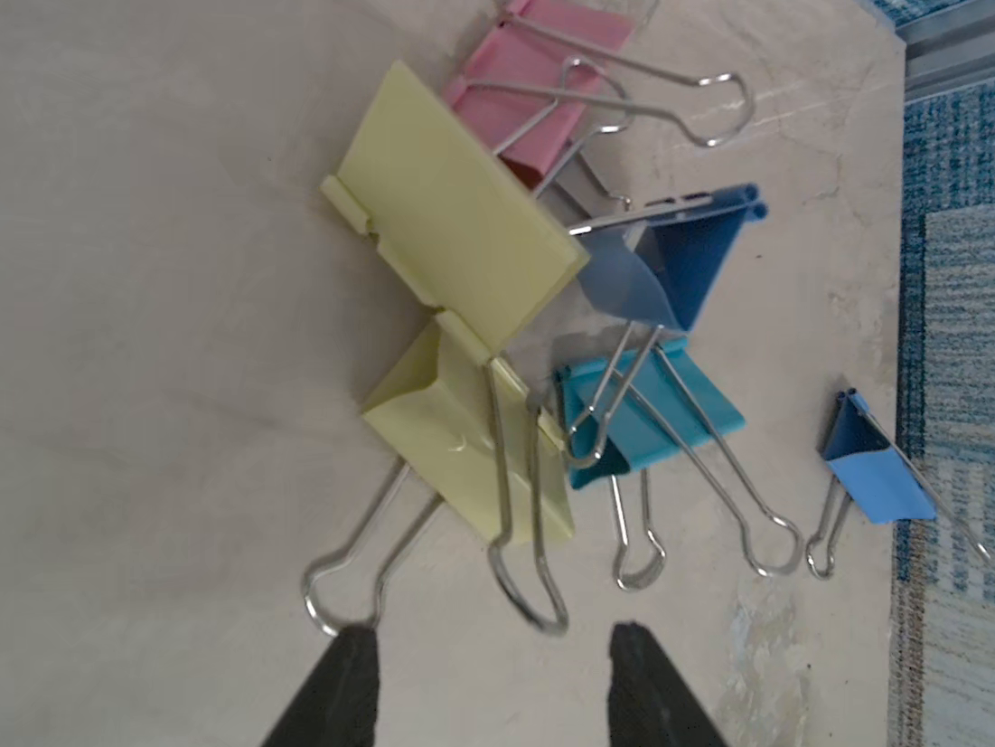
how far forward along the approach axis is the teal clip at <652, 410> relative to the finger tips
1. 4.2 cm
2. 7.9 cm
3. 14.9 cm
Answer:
2
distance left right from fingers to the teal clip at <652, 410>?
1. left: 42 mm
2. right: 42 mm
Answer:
2
